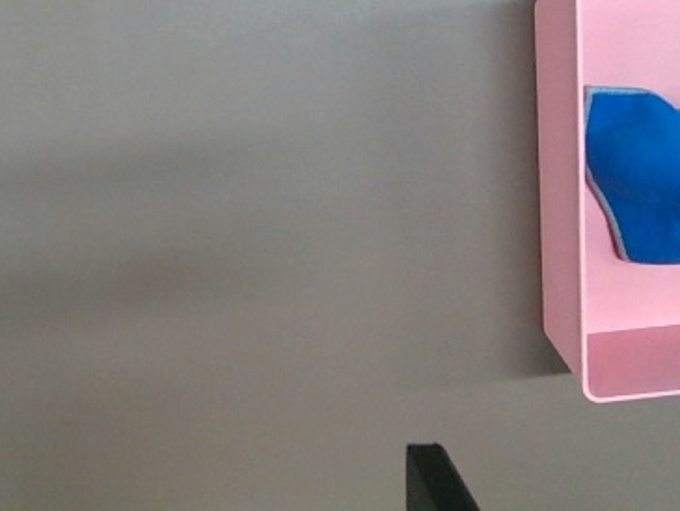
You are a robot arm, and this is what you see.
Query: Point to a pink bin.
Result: (556, 209)
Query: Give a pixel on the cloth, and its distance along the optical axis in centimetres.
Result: (677, 178), 58.6 centimeters
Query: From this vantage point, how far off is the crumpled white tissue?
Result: not visible
